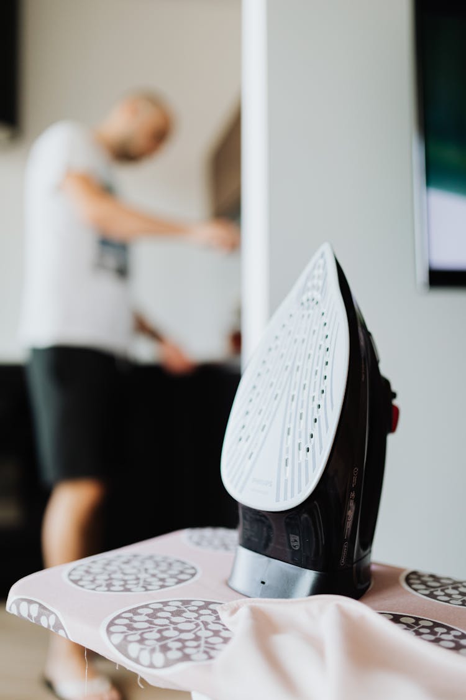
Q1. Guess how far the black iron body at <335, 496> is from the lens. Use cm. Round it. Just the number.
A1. 69

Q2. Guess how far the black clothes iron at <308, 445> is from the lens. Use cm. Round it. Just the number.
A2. 70

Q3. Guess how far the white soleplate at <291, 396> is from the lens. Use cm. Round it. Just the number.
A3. 72

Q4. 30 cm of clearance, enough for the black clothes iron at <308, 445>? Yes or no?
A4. yes

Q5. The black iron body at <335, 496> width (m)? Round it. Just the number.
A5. 0.11

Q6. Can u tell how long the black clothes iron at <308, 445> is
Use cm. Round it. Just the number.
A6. 28

